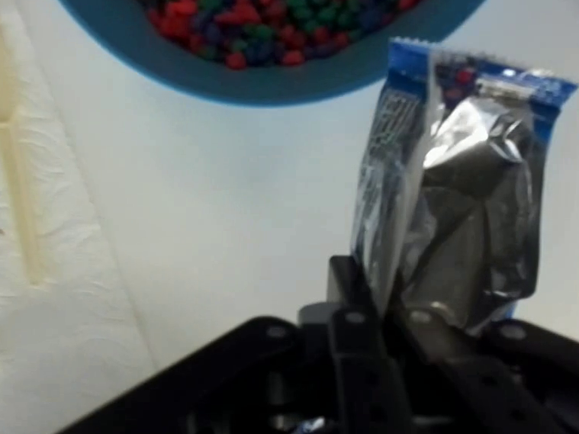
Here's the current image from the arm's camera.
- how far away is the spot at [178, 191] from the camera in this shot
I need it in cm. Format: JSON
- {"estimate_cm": 26}
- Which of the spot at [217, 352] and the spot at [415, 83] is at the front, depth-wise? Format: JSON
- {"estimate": "spot at [217, 352]"}
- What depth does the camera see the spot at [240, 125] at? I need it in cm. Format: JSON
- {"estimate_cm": 25}
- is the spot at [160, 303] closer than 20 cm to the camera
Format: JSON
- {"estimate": false}
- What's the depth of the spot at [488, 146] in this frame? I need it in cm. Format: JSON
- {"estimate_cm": 14}
